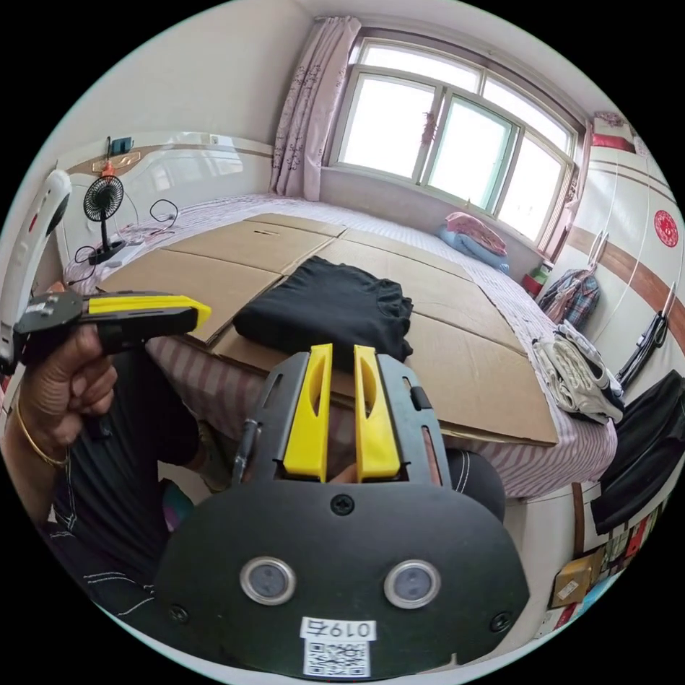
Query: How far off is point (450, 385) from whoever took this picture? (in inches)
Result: 12.4
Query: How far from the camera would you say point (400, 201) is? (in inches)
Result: 75.1
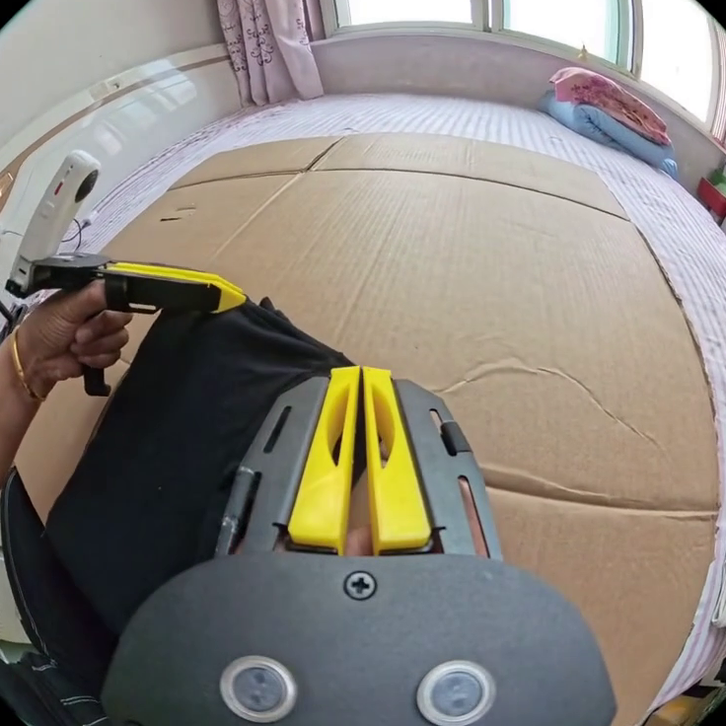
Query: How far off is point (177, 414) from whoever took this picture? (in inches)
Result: 8.8
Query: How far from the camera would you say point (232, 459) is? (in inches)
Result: 7.4
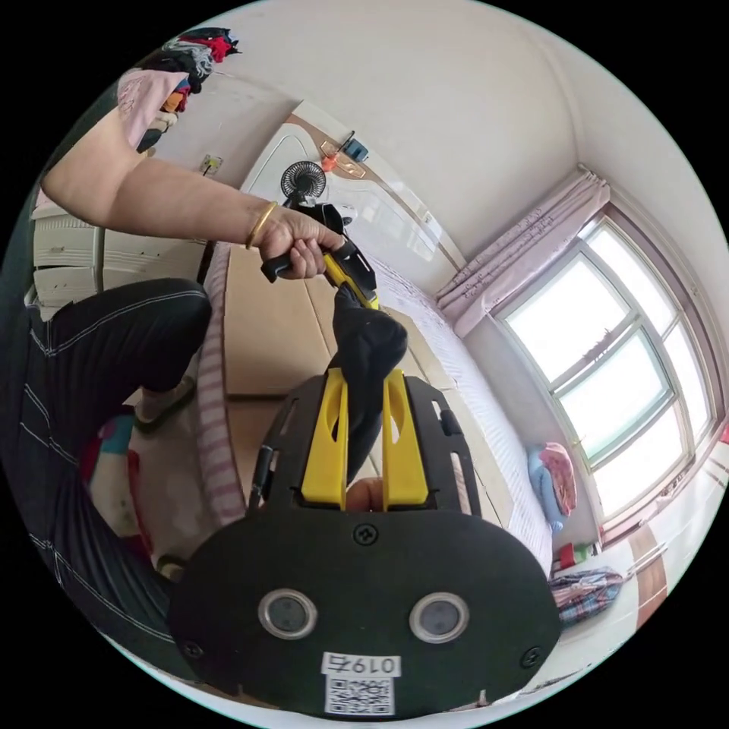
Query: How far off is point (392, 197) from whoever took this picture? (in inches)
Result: 47.8
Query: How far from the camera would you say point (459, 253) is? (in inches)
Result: 76.8
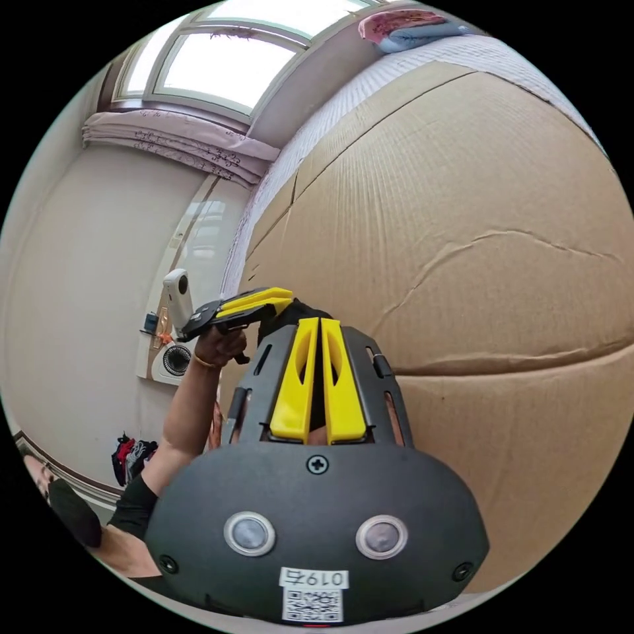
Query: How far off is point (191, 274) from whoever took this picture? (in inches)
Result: 54.3
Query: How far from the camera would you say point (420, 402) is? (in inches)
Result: 5.6
